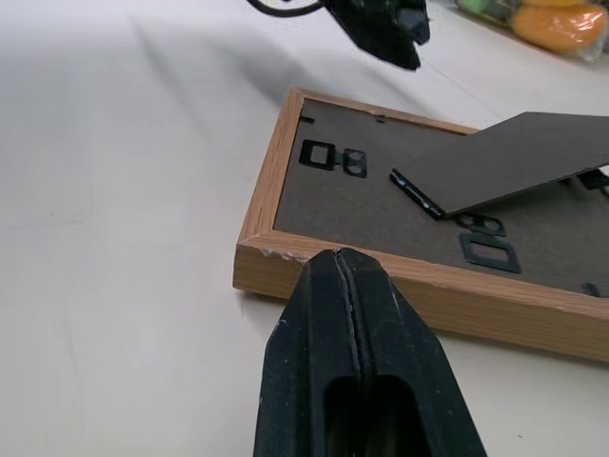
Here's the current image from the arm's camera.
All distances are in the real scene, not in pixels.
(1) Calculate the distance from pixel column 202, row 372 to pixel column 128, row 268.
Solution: 4.8 centimetres
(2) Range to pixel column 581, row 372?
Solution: 13.7 centimetres
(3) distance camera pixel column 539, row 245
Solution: 13.9 centimetres
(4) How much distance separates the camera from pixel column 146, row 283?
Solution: 12.6 centimetres
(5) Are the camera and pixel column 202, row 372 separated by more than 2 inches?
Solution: Yep
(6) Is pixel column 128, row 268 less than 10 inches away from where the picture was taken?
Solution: Yep
